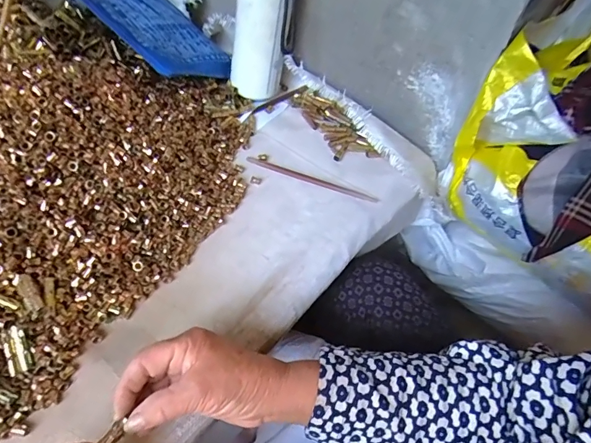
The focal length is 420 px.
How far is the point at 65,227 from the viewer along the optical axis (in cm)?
41.1

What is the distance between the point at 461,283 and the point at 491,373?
1.014 ft

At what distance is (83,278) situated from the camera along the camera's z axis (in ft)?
1.333

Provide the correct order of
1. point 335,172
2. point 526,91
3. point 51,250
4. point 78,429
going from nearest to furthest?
1. point 78,429
2. point 51,250
3. point 526,91
4. point 335,172

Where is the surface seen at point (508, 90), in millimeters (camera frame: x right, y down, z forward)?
(244, -150, 479)

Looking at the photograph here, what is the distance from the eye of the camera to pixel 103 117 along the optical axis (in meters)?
0.445

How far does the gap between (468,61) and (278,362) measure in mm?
410

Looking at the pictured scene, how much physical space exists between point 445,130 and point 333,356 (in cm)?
36.7

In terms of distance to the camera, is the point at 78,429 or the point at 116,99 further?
the point at 116,99

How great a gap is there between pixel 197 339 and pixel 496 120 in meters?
0.417

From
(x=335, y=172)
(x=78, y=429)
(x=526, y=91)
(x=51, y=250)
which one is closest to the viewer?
(x=78, y=429)

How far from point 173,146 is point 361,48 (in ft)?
0.891

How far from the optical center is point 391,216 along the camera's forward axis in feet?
1.688

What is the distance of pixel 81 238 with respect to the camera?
41.3 centimetres

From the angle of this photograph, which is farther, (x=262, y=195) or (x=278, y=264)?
(x=262, y=195)

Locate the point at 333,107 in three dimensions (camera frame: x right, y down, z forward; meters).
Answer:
(0.055, -0.167, 0.613)

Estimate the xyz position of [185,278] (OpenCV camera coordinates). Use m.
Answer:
(-0.115, 0.060, 0.436)

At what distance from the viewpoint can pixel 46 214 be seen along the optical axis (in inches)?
15.92

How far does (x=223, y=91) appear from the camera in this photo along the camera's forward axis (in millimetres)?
599

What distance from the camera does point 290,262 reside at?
450mm

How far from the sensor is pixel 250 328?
40.0 cm

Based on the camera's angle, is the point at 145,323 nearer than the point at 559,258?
Yes

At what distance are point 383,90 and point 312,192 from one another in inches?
7.14
